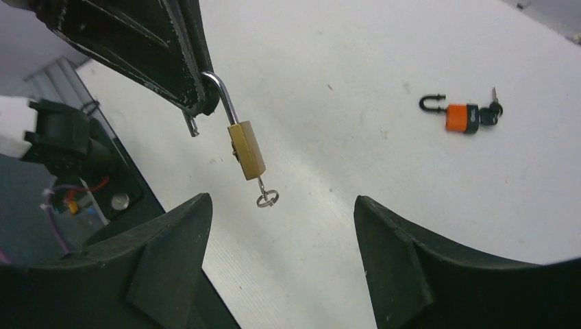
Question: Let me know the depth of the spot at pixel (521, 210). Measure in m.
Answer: 0.414 metres

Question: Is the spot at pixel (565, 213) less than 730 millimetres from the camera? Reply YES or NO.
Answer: YES

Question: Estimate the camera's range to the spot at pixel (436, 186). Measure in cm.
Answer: 44.0 centimetres

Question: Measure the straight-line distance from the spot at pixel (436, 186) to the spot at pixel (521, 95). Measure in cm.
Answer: 21.5 centimetres

